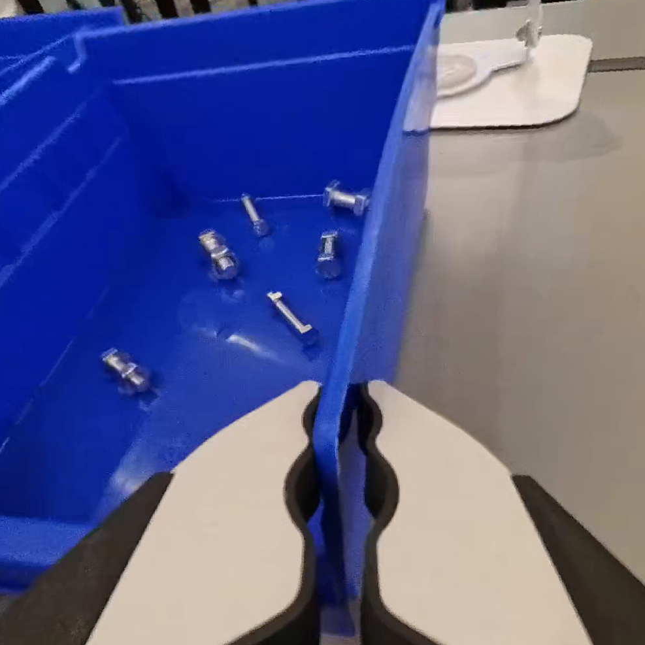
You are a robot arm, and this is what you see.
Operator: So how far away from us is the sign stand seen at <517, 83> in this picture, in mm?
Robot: It's 451 millimetres away.
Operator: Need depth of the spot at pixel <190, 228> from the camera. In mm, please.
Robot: Estimated at 374 millimetres.
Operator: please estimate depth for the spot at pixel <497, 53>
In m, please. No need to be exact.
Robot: 0.50 metres or so.
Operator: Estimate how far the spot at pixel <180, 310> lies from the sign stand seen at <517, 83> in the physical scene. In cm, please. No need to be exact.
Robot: It's about 32 centimetres.
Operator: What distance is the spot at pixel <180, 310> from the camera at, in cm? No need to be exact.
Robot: The spot at pixel <180, 310> sits about 31 centimetres away.
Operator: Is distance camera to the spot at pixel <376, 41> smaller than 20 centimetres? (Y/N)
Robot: N.
